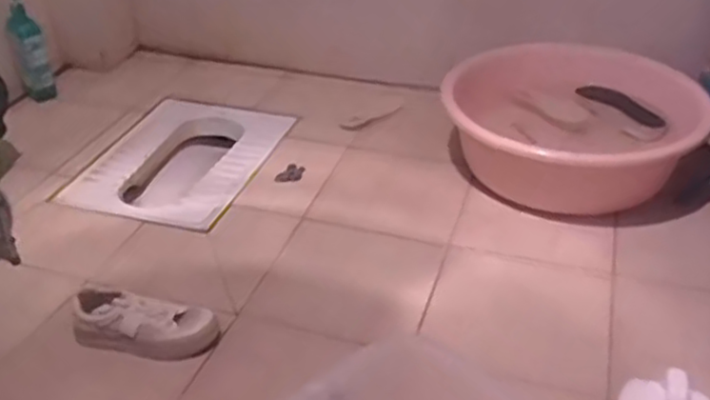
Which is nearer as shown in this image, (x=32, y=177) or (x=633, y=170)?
(x=633, y=170)

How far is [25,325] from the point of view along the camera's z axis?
3.939 ft

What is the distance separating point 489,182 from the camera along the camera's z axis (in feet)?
5.09

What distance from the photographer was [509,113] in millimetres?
1630

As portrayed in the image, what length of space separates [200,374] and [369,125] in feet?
2.80

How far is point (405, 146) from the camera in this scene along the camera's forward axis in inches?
65.64

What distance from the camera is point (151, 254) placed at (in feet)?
4.39

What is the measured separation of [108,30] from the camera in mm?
2017

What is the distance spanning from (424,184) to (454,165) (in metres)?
0.11

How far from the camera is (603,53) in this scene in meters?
1.57

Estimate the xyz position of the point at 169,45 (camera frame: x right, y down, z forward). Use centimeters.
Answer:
(-54.5, -45.5, 212.4)

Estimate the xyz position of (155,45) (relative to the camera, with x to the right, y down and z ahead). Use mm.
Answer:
(-583, -452, 2110)

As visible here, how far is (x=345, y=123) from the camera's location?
1766mm

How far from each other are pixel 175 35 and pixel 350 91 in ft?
2.01

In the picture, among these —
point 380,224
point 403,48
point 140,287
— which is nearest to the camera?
point 140,287

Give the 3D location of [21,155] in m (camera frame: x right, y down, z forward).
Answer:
(-0.758, -0.101, 1.638)

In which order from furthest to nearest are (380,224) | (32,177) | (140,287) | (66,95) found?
(66,95) > (32,177) > (380,224) > (140,287)

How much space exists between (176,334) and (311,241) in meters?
0.34

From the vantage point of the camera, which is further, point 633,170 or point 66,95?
point 66,95

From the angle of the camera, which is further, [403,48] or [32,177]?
[403,48]

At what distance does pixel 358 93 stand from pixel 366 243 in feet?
2.06

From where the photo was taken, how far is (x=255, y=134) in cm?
173.2

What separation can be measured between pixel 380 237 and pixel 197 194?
0.41 meters
